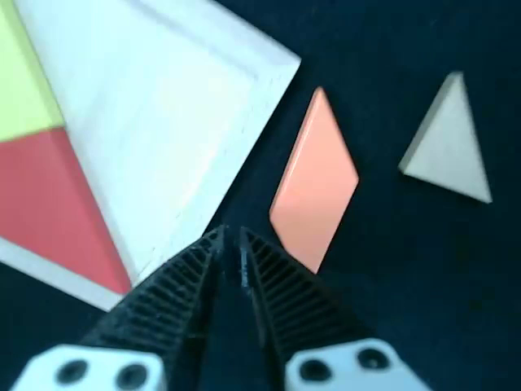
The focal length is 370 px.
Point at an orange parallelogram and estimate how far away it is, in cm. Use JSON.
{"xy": [315, 183], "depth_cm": 14.3}
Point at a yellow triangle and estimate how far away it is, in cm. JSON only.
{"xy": [20, 81], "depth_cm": 12.9}
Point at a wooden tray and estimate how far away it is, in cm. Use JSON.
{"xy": [269, 61], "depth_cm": 12.8}
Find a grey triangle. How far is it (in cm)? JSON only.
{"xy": [451, 147], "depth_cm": 13.3}
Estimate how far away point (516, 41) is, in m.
0.129
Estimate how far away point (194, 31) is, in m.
0.125
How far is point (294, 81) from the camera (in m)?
0.133
